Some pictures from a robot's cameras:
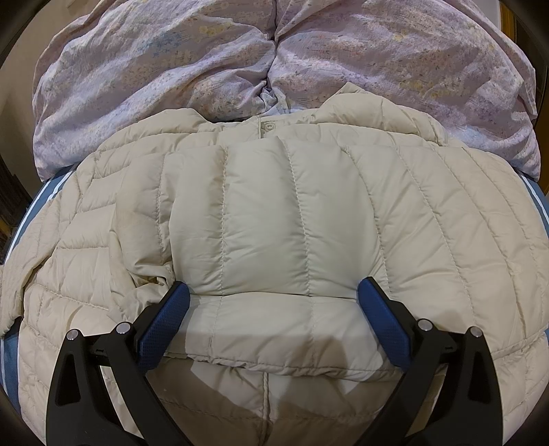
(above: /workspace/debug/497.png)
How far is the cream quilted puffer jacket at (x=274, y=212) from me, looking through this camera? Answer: 10.9 cm
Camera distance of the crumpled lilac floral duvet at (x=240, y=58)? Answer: 20.8 cm
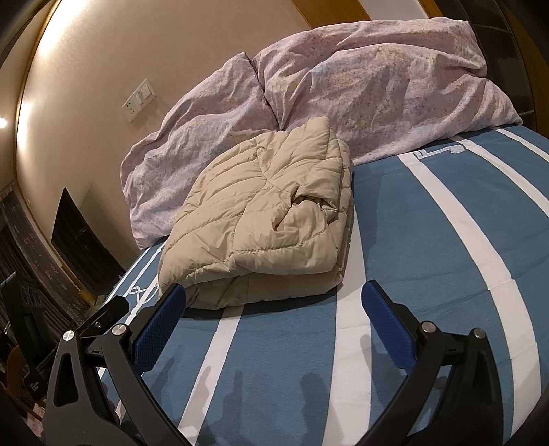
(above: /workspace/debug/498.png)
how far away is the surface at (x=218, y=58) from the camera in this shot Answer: 44.8 cm
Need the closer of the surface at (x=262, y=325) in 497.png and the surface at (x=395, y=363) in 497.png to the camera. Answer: the surface at (x=395, y=363) in 497.png
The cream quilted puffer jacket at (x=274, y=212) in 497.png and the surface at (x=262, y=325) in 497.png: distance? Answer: 5.6 cm
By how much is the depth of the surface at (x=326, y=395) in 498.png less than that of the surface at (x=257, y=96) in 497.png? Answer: 13.6 cm
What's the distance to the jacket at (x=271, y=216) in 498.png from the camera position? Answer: 18.4 cm
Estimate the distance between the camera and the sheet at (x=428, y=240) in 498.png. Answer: 16.5 cm
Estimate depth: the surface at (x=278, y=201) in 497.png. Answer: 11.1 cm
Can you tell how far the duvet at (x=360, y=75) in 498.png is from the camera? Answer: 28.8 cm
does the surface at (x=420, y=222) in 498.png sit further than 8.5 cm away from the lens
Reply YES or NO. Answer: YES
